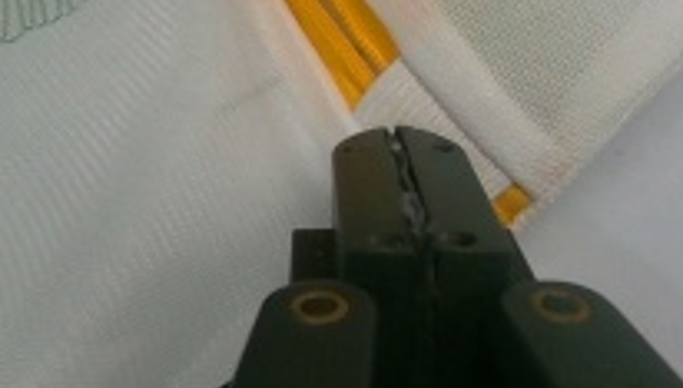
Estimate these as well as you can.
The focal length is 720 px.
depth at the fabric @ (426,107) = 104mm
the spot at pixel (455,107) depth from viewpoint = 103mm
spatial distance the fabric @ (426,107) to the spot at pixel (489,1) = 28mm
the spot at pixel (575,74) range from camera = 115mm
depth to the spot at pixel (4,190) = 122mm
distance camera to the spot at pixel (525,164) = 103mm
